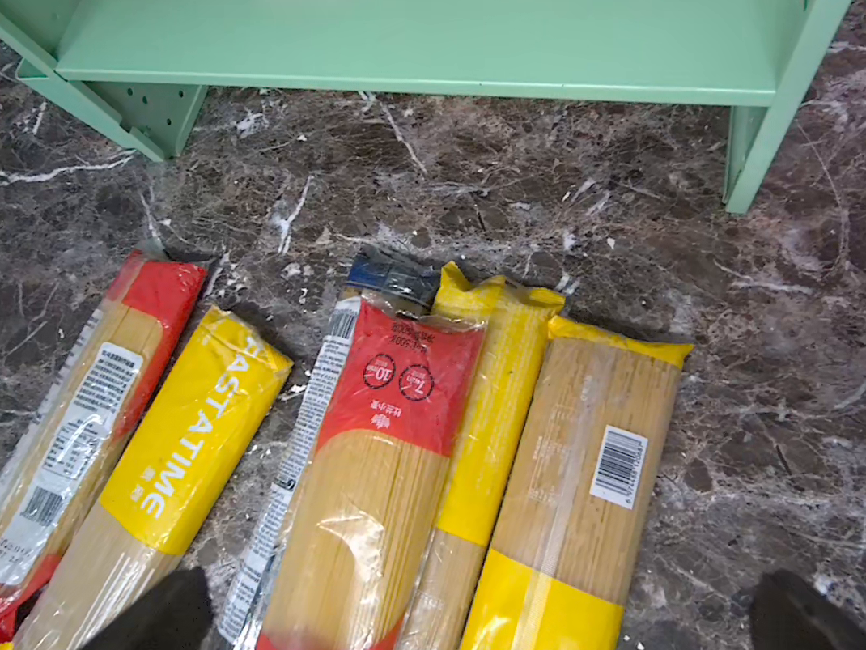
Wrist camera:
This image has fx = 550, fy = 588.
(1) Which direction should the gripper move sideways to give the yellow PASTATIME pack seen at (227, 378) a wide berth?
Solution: right
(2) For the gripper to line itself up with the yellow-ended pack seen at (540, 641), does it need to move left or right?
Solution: right
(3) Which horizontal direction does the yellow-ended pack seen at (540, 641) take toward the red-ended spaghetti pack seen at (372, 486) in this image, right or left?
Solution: left
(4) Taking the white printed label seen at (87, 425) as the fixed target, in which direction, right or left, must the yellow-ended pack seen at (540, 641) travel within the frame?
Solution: left
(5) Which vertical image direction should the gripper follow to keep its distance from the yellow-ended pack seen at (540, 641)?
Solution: up
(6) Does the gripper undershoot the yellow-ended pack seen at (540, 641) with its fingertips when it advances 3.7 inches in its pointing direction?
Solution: Yes
